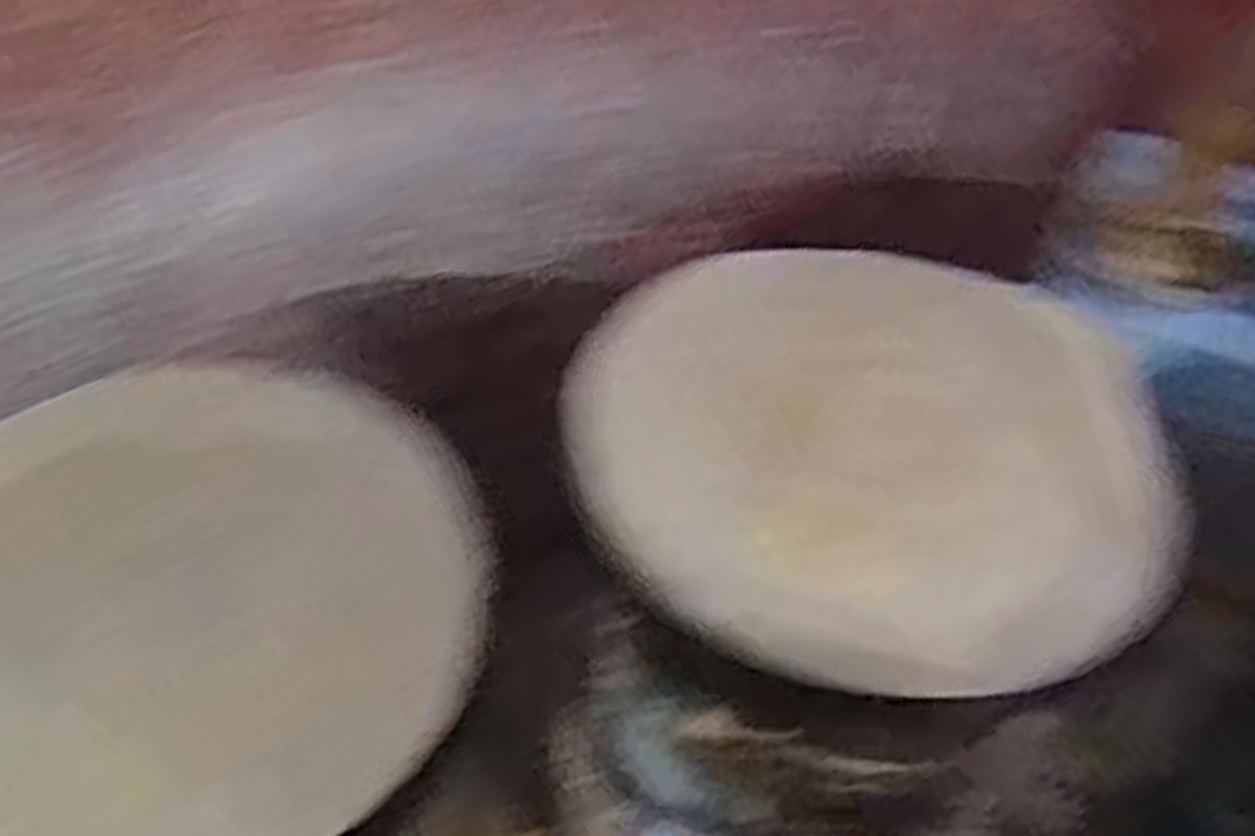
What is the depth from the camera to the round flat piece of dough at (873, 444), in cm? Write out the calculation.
Edge pixels: (567, 471), (1179, 471)
Real size across the line of sight ~ 41.7 cm
Apparent size = 1179 - 567 = 612 px
Focal length ~ 1230 px
Distance = focal length * real size / apparent size = 1230 * 41.7 / 612 = 83.8 cm
